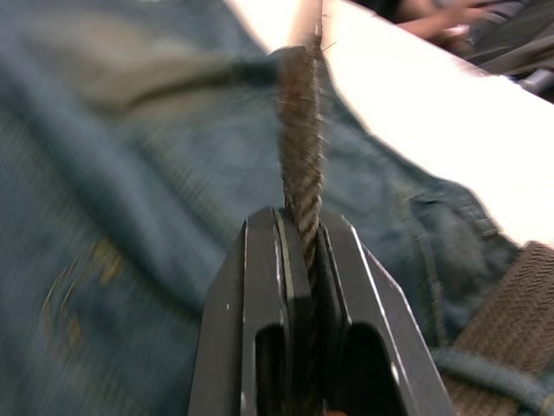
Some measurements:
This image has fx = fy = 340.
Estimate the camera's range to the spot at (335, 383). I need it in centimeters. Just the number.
6.2
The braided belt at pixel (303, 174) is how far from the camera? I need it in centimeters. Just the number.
7.9
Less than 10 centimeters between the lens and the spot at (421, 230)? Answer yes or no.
No.
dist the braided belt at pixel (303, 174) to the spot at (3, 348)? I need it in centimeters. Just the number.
12.8
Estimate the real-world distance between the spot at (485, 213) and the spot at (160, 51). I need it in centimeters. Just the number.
27.6
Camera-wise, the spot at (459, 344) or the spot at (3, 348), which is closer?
spot at (3, 348)
